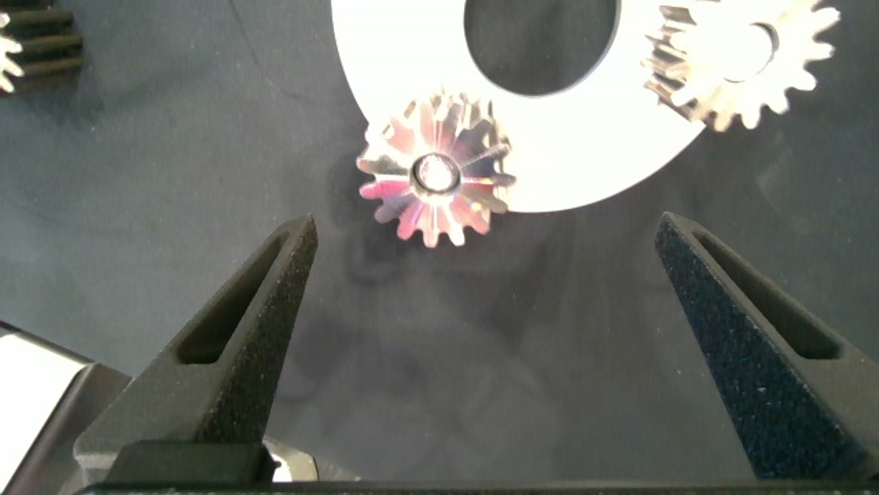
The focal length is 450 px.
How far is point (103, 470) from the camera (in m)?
0.063
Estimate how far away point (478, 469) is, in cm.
27.9
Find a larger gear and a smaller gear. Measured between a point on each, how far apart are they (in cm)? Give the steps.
Larger gear: pixel (436, 172), depth ≈ 14.0 cm
Smaller gear: pixel (742, 55), depth ≈ 11.9 cm
Difference across the image ≈ 8.8 cm
Depth difference = 14.0 - 11.9 = 2.1 cm
Total distance = √(difference across the image² + depth difference²) = √(8.8² + 2.1²) = 9.0 cm
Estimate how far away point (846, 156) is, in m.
0.165
